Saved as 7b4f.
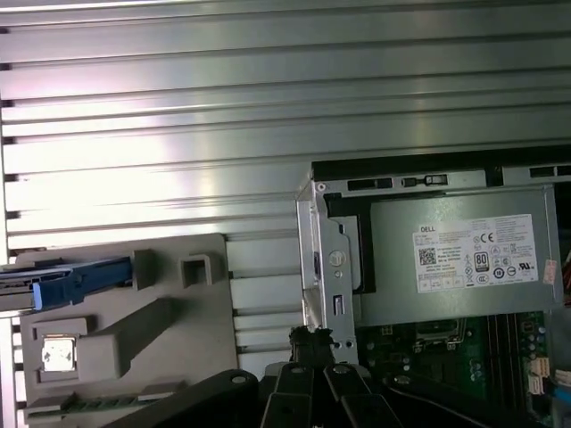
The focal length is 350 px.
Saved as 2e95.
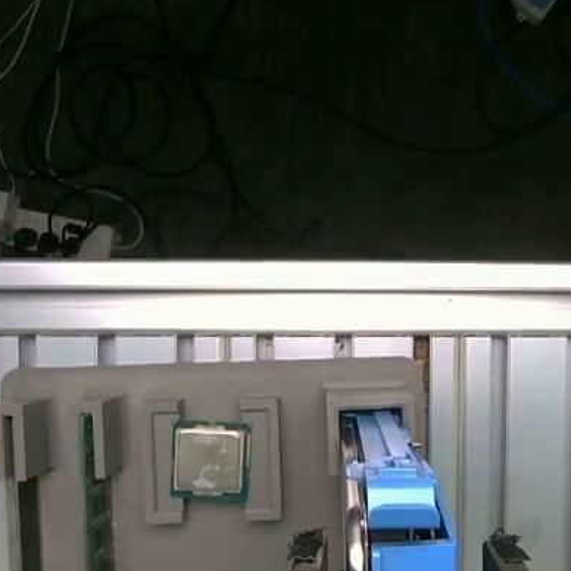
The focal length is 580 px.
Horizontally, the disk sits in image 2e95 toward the right.
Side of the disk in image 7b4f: left.
